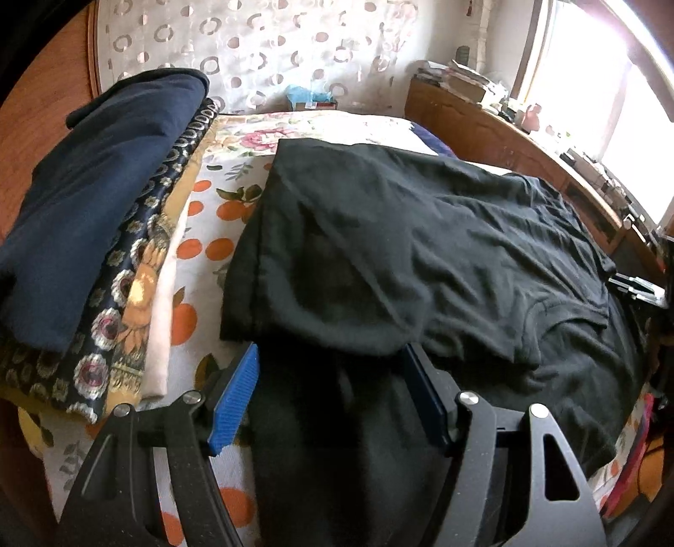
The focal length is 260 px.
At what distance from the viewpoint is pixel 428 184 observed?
0.744ft

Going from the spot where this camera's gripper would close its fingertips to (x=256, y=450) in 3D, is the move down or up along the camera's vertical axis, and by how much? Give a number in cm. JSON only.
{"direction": "down", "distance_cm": 3.6}

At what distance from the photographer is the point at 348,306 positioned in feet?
0.41

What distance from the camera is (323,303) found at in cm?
12.6

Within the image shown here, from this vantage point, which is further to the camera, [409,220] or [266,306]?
[409,220]

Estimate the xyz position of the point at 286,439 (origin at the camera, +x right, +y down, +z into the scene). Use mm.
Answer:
(-19, 67, 97)

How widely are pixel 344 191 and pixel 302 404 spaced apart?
13.7 cm

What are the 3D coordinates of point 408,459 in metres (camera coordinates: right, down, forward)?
(0.035, 0.079, 0.095)

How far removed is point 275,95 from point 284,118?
0.72 m

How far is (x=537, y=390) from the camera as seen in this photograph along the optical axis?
11.5 centimetres

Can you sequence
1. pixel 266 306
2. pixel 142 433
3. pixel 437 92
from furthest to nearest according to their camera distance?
pixel 437 92 → pixel 266 306 → pixel 142 433

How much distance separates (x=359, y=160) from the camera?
19.8 centimetres

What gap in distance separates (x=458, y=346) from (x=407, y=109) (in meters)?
2.23

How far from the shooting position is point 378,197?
17.5cm

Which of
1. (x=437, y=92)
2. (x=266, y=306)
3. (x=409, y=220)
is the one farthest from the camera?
(x=437, y=92)

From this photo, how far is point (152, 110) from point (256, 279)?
0.14 metres

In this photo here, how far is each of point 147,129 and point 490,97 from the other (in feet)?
6.06

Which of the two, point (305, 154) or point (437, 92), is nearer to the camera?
point (305, 154)

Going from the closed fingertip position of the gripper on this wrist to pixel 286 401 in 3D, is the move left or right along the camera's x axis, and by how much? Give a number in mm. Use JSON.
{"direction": "left", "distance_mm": 19}

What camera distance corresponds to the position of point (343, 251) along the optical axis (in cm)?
14.0

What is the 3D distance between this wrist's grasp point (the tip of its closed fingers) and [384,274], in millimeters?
50

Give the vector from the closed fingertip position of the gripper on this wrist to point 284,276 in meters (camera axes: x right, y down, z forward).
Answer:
(-0.023, -0.039, 0.002)

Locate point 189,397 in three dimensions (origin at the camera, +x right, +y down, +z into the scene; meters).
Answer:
(-0.046, 0.037, 0.072)

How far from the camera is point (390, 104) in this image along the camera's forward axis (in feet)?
5.50

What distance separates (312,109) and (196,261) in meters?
1.66

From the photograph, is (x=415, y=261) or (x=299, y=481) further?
(x=415, y=261)

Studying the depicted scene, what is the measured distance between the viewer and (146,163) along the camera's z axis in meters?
0.11
